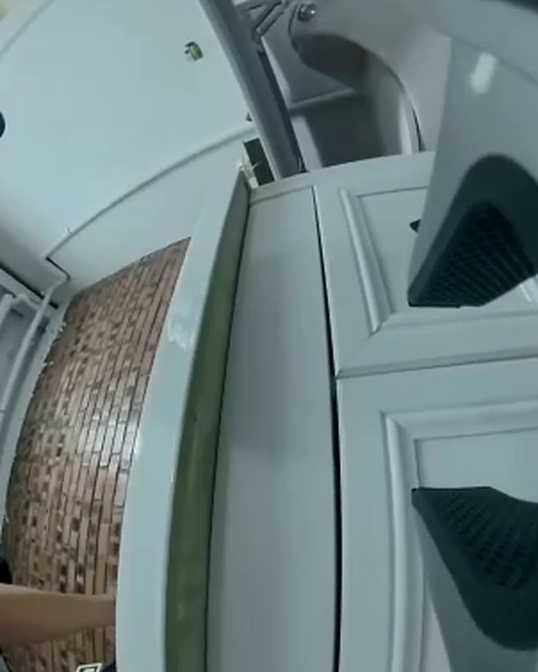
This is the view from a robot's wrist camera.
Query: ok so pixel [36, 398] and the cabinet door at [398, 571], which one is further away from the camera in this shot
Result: Pixel [36, 398], I'd say.
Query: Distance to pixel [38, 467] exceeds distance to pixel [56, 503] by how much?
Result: Estimated 14.4 centimeters.
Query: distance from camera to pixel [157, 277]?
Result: 134.1 centimeters from the camera.
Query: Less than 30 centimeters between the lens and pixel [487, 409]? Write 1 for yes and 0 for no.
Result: 1
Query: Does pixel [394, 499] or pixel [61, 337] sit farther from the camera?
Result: Probably pixel [61, 337].
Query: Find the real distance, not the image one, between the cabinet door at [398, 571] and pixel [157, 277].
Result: Around 145.8 centimeters.
